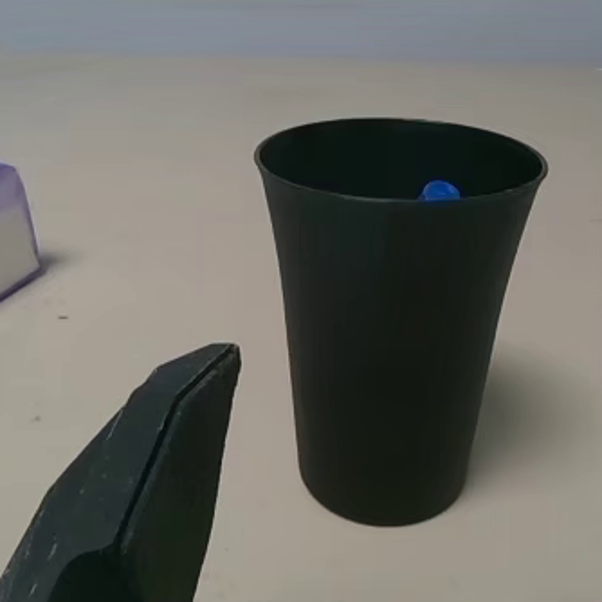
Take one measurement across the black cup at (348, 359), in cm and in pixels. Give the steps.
Actual size ≈ 13.1 cm
Endpoints: (313, 496), (412, 119)
Apparent size = √((412 − 313)² + (496 − 119)²) = 390 px
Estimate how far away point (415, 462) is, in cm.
21.9
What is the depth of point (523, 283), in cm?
39.4
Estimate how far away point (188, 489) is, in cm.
9.9
